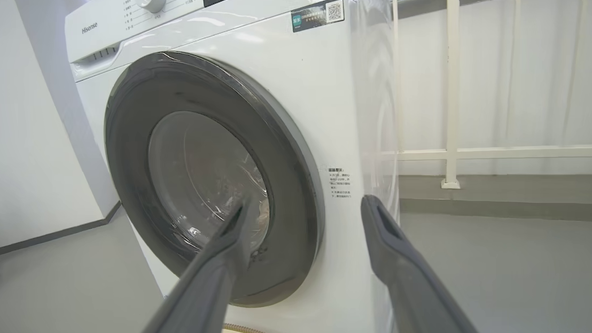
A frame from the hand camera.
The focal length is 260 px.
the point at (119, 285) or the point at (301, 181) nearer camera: The point at (301, 181).
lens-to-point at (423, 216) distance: 41.8 inches.
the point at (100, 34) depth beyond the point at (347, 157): 4.6 inches.
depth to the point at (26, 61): 52.9 inches.
